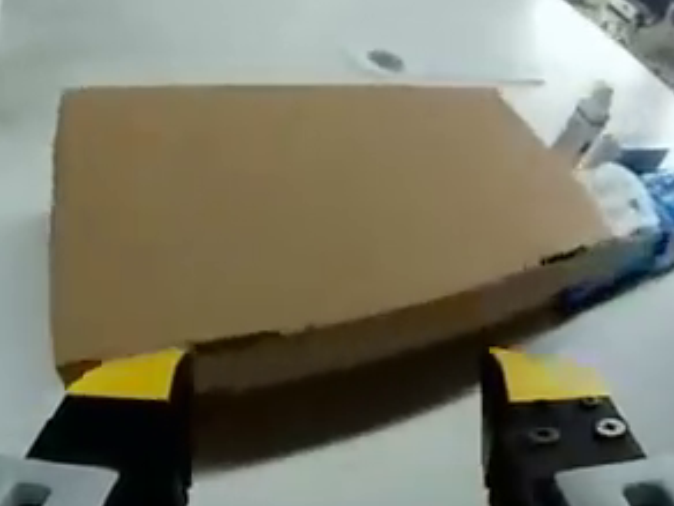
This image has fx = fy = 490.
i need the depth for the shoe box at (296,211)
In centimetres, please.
21.6cm
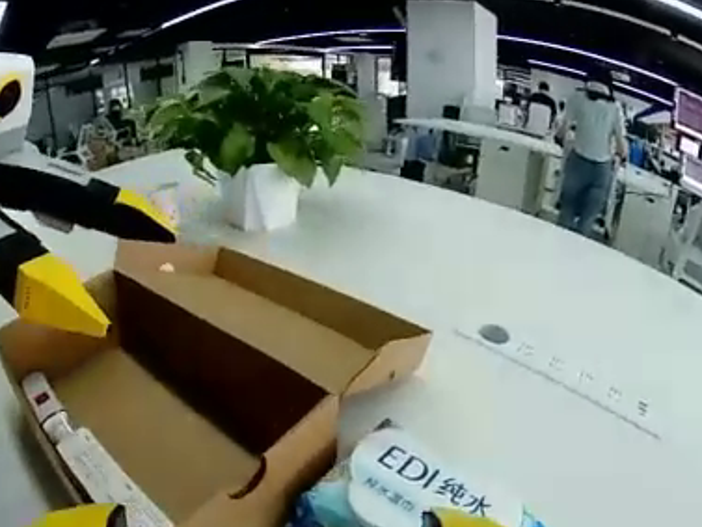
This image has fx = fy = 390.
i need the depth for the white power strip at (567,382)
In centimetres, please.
37.4cm
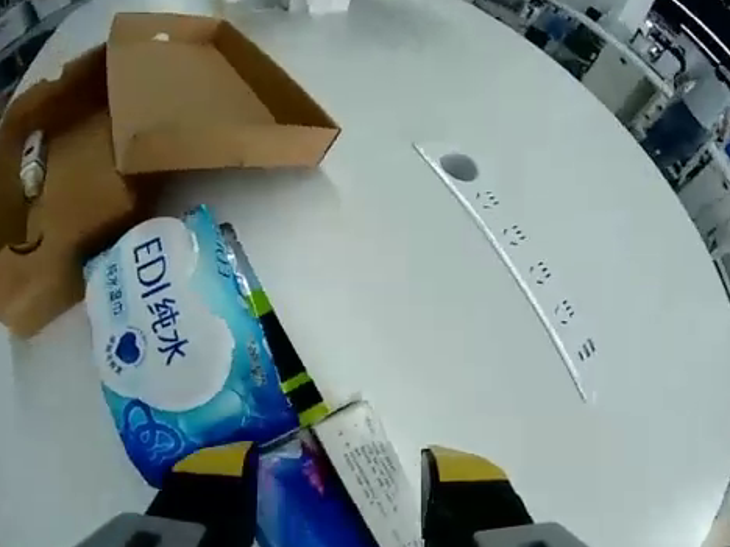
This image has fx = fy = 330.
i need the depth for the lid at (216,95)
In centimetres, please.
25.6cm
